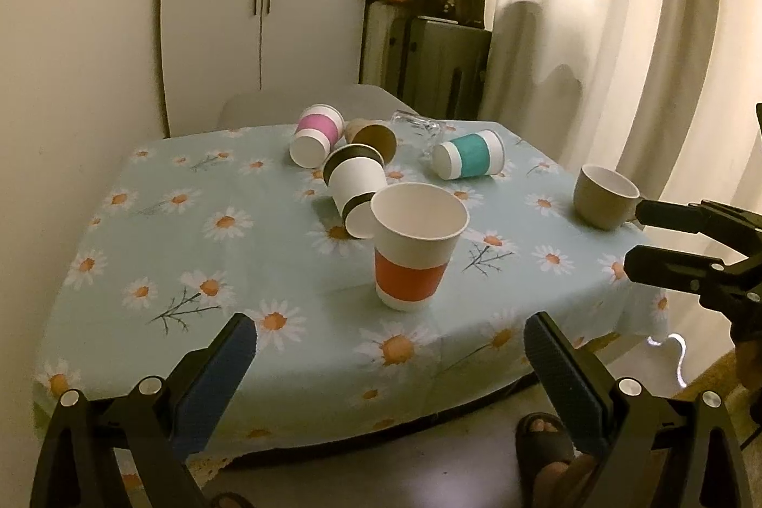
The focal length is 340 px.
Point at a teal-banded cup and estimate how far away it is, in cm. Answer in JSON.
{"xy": [473, 154], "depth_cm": 45.9}
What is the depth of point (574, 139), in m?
1.031
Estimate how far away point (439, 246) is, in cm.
22.9
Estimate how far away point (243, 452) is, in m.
0.253
